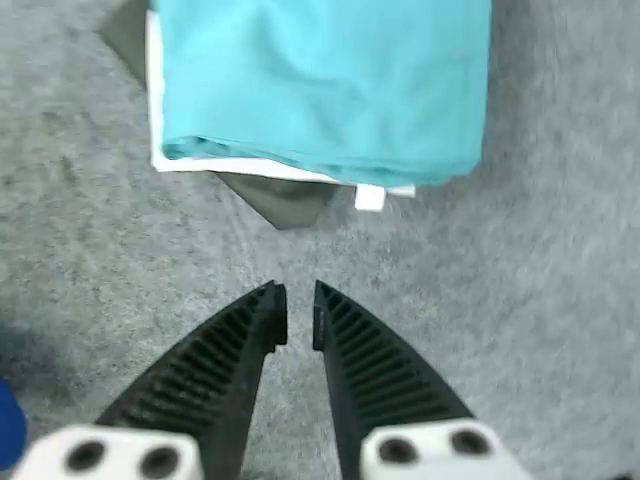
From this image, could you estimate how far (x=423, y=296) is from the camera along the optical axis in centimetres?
28.8

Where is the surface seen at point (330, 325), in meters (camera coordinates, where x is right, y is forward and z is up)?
(0.004, 0.118, -0.024)

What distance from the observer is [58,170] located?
275 millimetres

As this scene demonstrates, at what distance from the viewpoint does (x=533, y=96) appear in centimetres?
28.4

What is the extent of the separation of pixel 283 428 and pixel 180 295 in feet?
0.354

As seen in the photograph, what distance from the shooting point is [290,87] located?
0.211 m

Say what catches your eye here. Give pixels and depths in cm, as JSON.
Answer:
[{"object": "teal shirt", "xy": [320, 79], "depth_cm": 21.6}]

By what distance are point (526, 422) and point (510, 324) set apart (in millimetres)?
67

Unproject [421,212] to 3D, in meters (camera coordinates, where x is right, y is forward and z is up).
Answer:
(0.067, 0.284, 0.014)

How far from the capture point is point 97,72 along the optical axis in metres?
0.270

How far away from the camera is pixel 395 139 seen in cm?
21.5

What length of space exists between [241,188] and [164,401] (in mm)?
184

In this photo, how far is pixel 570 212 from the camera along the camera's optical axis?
290mm

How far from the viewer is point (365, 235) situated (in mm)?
283

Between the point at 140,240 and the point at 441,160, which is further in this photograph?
the point at 140,240

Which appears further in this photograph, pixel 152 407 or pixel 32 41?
pixel 32 41

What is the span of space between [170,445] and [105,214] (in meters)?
0.232

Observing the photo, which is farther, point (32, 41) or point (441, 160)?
point (32, 41)
